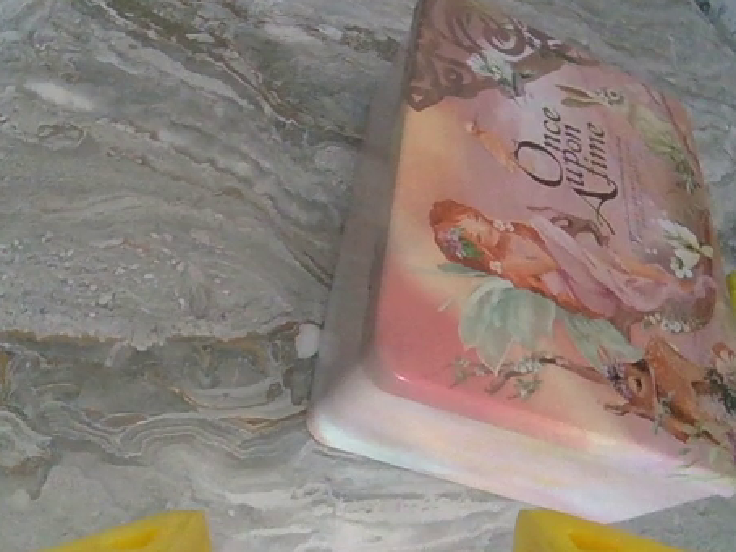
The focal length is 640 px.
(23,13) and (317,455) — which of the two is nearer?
(317,455)

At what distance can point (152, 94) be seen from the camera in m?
0.346

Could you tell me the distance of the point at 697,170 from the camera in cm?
35.9

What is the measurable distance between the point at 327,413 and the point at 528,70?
8.27 inches

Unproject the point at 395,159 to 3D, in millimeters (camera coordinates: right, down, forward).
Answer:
(11, -49, 272)

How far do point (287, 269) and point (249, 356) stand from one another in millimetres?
53

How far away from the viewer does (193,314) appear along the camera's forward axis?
28.8cm

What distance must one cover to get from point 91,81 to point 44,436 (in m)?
0.191

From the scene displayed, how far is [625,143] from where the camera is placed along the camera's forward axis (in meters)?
0.342

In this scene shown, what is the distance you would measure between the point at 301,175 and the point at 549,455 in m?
0.200

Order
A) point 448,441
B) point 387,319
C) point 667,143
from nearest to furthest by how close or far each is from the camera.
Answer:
point 387,319 < point 448,441 < point 667,143

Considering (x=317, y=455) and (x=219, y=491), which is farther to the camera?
(x=317, y=455)

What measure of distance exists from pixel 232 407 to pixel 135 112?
0.168 meters

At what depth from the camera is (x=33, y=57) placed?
32.7 centimetres

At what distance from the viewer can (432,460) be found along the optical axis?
27.2 centimetres

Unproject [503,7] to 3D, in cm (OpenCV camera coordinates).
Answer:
(11.4, -22.5, 54.5)

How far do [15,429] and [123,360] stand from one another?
0.160 feet

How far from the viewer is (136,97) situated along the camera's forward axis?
1.115 feet

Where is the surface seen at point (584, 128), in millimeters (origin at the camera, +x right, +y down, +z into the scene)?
(112, -76, 334)

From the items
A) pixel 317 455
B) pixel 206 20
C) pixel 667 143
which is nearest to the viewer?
pixel 317 455

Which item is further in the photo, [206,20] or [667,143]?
[206,20]

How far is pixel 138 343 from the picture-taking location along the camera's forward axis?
271mm

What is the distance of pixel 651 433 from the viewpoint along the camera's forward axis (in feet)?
0.793
